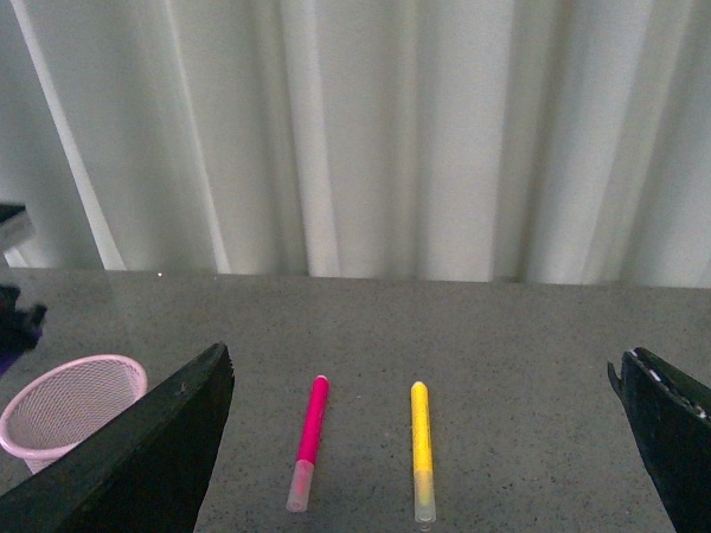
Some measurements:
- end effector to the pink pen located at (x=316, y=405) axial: 235 mm
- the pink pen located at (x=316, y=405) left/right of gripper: left
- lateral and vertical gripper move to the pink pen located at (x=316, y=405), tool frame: 67 mm left / 274 mm down
